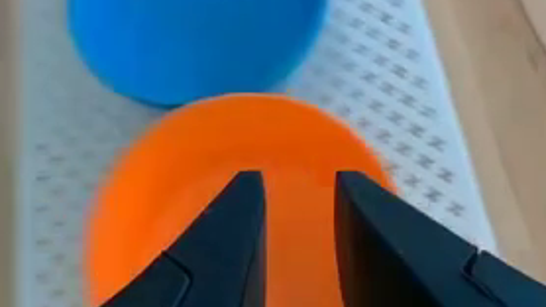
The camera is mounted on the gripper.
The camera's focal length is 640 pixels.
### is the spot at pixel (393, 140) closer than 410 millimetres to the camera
yes

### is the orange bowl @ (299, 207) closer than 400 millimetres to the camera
yes

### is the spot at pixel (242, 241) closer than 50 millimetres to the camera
no

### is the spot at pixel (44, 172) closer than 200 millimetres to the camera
no

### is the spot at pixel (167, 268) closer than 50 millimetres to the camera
no

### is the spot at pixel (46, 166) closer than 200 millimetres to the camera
no

